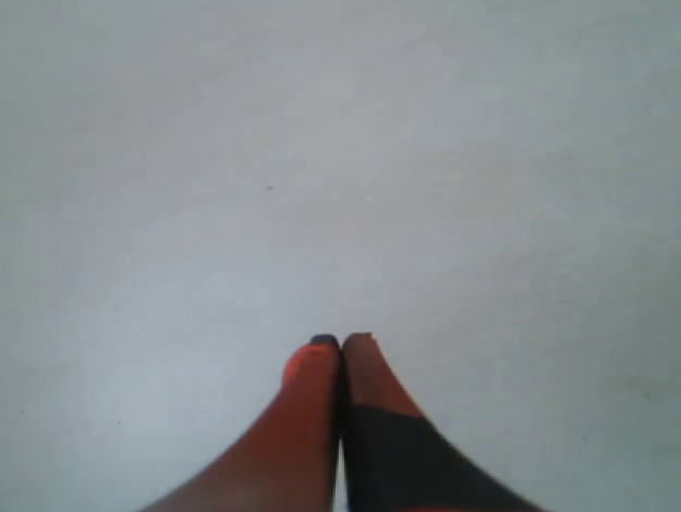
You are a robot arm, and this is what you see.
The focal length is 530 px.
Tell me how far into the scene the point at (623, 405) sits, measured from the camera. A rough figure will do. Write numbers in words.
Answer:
Two hundred twenty-two millimetres
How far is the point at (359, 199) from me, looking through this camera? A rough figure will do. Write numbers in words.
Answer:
Two hundred sixty-three millimetres
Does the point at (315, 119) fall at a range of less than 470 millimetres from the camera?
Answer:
Yes
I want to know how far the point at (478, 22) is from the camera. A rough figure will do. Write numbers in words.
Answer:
Two hundred fifty-seven millimetres
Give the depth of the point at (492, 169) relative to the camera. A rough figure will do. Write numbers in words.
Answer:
Two hundred forty-seven millimetres
